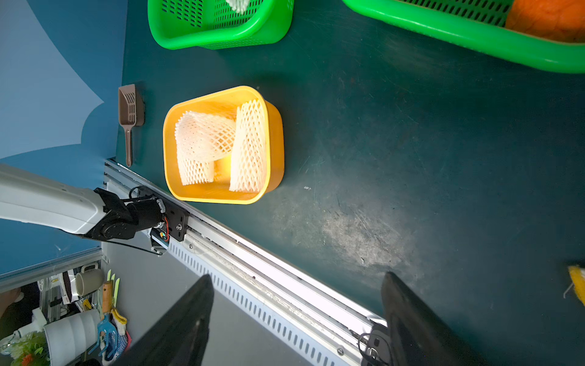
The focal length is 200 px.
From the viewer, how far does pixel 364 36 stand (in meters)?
0.285

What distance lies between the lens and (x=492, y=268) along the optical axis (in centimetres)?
23.1

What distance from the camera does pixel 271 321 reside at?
1.222ft

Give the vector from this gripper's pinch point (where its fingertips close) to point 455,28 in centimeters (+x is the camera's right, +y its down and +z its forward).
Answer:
(12.8, -15.5, 6.6)

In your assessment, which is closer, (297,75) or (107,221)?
(297,75)

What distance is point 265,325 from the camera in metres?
0.379

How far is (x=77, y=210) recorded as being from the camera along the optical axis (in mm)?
348

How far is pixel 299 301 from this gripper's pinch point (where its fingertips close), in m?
0.295

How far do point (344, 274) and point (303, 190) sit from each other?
134mm

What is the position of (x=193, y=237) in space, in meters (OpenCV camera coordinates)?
(-0.228, 0.142, 0.472)

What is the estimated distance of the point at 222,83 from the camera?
41.3cm

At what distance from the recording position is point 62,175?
1.914ft

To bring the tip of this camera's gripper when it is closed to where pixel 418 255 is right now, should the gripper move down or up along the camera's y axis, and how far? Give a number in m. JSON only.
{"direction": "down", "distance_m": 0.050}

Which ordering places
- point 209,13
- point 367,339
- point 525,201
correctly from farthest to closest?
1. point 209,13
2. point 367,339
3. point 525,201

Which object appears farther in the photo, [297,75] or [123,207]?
[123,207]

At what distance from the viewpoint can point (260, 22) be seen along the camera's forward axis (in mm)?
252

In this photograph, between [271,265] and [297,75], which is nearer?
[297,75]

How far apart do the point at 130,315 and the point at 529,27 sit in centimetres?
97.9

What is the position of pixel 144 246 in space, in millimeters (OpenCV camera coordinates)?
(-415, 195, 572)

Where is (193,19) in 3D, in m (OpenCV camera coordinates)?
(-0.190, -0.269, 0.390)

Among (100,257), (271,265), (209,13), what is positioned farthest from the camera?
(100,257)

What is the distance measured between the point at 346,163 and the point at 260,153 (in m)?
0.130

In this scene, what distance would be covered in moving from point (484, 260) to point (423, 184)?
0.098 metres

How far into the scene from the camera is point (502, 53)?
6.07 inches

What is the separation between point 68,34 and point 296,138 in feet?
2.145

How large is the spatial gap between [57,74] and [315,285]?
775 mm

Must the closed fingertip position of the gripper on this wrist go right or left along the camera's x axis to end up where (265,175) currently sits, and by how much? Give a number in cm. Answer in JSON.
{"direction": "left", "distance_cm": 4.0}
